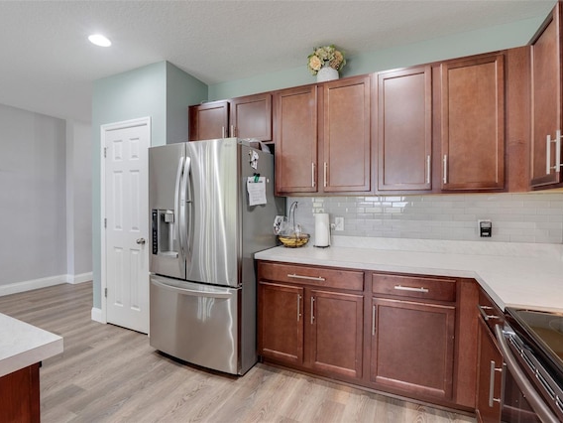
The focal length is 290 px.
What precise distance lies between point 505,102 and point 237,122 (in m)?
2.05

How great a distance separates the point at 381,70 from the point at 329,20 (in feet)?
2.25

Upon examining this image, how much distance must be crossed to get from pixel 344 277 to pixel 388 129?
1.14 metres

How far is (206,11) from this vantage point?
2050 mm

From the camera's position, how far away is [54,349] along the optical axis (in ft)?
2.54

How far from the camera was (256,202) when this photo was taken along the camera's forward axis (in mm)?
2283

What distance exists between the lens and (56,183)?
4.58 meters

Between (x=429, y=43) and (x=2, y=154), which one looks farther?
(x=2, y=154)

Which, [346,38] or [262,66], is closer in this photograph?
[346,38]

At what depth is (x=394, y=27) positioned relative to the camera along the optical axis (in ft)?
7.34

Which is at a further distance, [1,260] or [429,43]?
[1,260]

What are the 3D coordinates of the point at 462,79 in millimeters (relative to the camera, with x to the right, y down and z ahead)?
(1236, -898, 1980)

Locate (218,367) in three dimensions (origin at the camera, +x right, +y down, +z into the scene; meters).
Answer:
(-0.47, 1.17, 2.16)

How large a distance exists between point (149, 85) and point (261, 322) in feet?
8.04

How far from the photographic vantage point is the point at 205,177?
2.20m

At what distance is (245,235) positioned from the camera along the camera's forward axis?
7.18 ft

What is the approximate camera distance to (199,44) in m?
2.47

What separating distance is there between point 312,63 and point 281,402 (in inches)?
103

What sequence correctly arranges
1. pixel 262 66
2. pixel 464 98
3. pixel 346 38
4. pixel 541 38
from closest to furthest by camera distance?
1. pixel 541 38
2. pixel 464 98
3. pixel 346 38
4. pixel 262 66

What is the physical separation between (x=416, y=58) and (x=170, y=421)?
3.20 metres

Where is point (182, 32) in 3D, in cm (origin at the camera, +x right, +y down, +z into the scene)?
(-78, -142, 229)

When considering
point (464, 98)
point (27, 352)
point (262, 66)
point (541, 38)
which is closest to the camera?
point (27, 352)

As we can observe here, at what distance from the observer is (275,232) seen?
8.61ft
